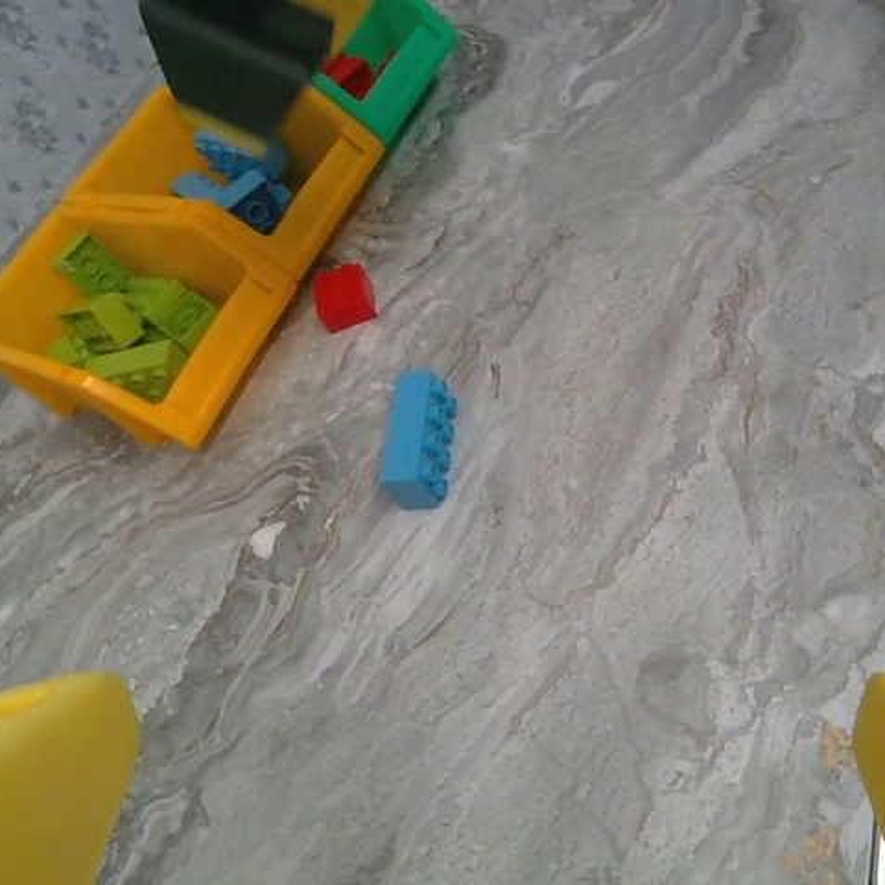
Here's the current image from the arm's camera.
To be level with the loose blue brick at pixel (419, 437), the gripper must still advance 245mm.
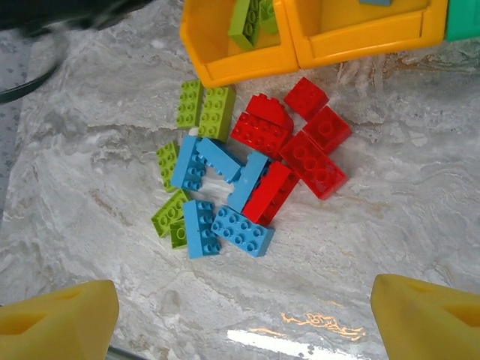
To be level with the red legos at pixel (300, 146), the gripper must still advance 202mm.
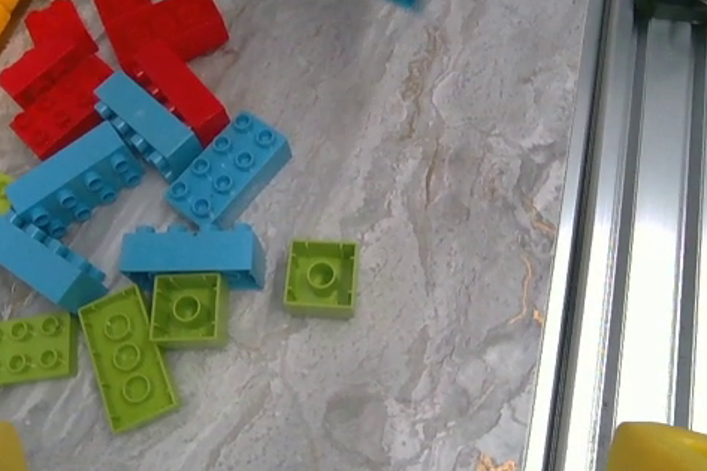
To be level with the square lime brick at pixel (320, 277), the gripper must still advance 172mm.
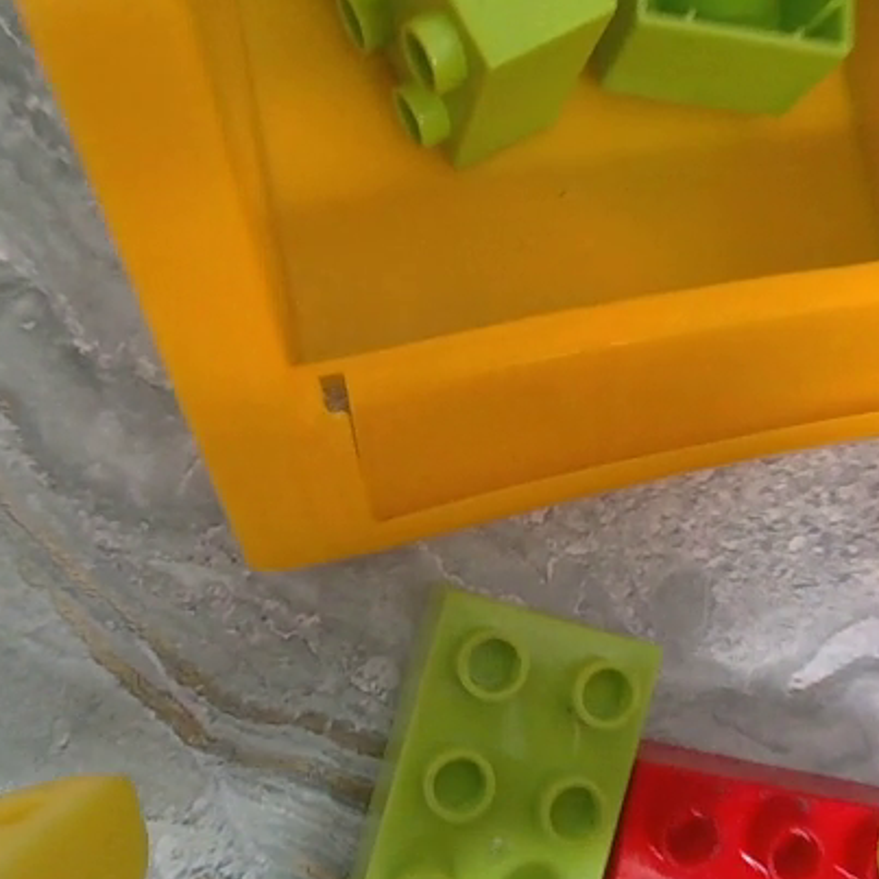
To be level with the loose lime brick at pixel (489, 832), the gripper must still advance 15mm.
